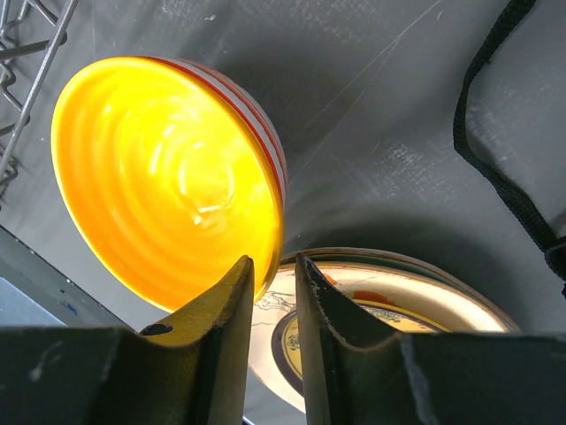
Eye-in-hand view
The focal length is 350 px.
Question: What distance is pixel [297, 88] from the camera at, in cm?
Answer: 18.1 centimeters

Question: What distance is pixel [375, 241] from the camera at, in cm?
Answer: 21.7 centimeters

Question: What distance is pixel [93, 202] from the camera at, in cm?
Answer: 18.8 centimeters

